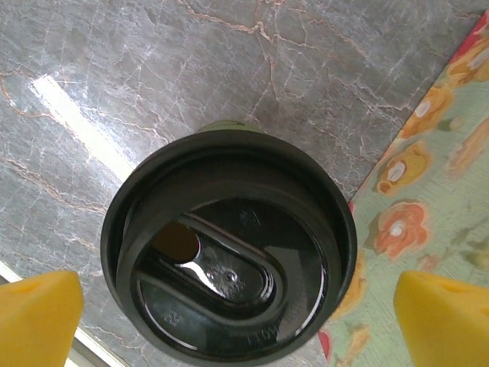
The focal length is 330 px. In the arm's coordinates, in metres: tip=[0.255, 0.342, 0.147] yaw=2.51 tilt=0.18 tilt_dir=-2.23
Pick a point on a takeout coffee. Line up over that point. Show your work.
Takeout coffee: at (230, 253)
Spot straight below the gripper: (238, 263)
Error right in the image ≈ -0.002 m
Error up in the image ≈ 0.003 m
Image right, in the arm's axes = (cos(yaw), sin(yaw)) = (cos(2.51), sin(2.51)) = (-0.807, 0.590)
Image up, in the arm's axes = (-sin(yaw), cos(yaw)) = (-0.590, -0.807)
Move = error right * image right + error up * image up = -0.002 * (-0.807, 0.590) + 0.003 * (-0.590, -0.807) = (0.000, -0.004) m
Goal = tip + move = (0.255, 0.342) + (0.000, -0.004) = (0.255, 0.338) m
Distance to move = sqrt(0.000^2 + (-0.004)^2) = 0.004 m
Lined up before the move (within 0.02 m)? 0.004 < 0.02, so yes
